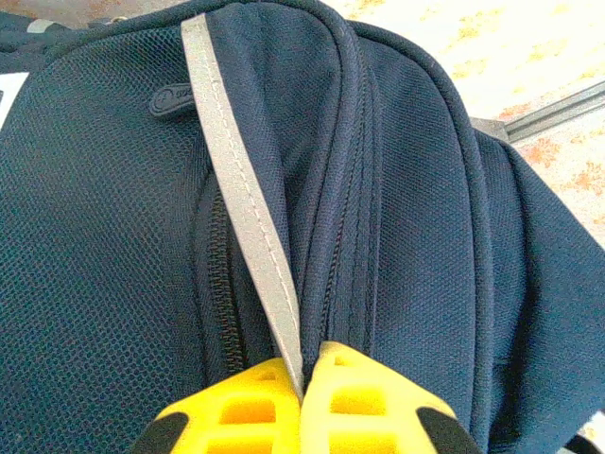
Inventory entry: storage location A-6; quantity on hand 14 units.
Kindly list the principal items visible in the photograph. Dark fabric bag, zippers, grey strip, yellow gripper fingers
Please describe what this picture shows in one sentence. A yellow gripper is holding a grey strip on a dark navy fabric bag with zippers, which rests on a pale, mottled surface.
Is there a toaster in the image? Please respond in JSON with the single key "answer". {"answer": "no"}
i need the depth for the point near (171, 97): around 12.2 centimetres
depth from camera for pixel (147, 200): around 11.5 centimetres
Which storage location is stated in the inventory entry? A-6
